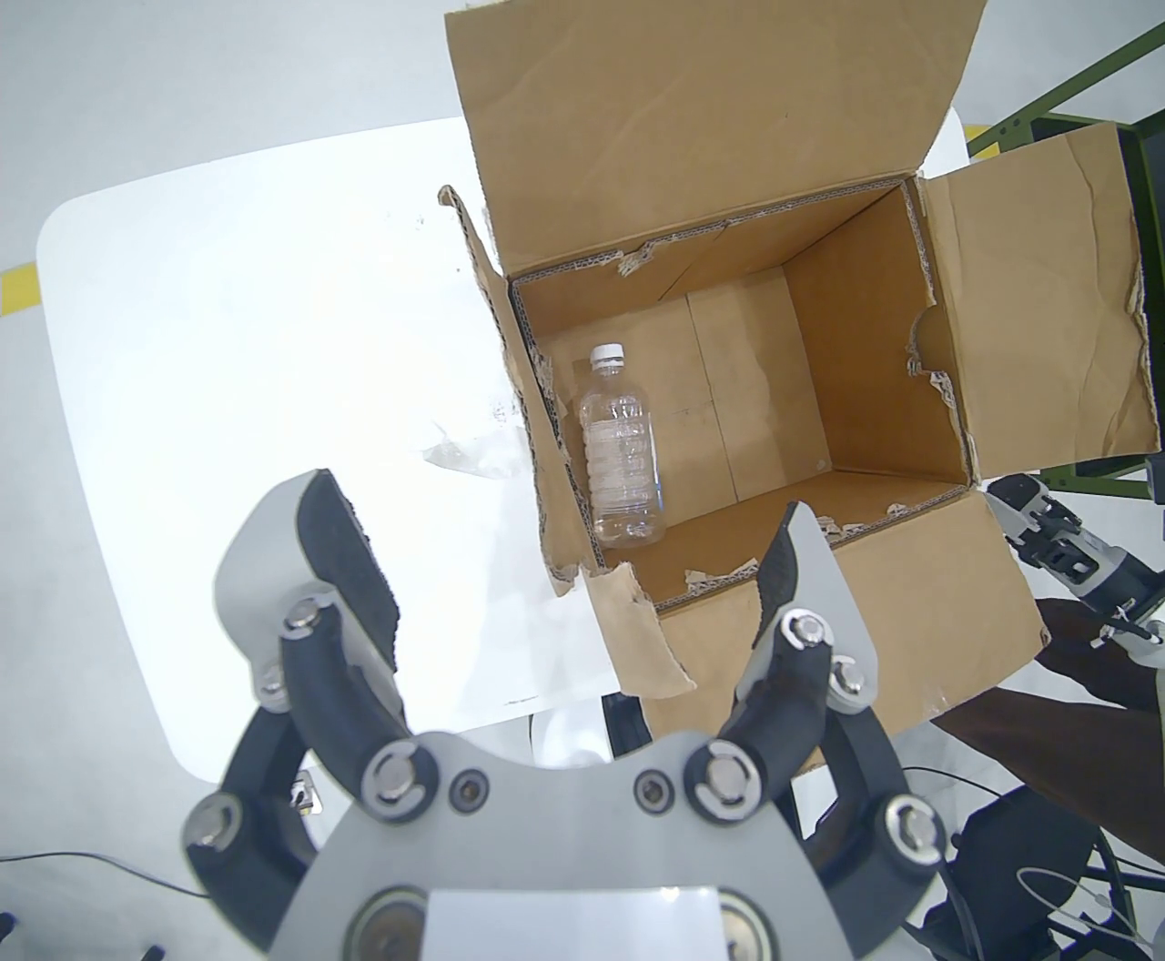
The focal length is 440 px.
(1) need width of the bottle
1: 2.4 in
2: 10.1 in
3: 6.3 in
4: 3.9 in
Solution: 1
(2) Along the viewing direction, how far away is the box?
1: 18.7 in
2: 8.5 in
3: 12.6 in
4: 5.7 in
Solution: 2
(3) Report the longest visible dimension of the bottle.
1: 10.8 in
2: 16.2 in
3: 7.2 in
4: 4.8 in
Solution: 3
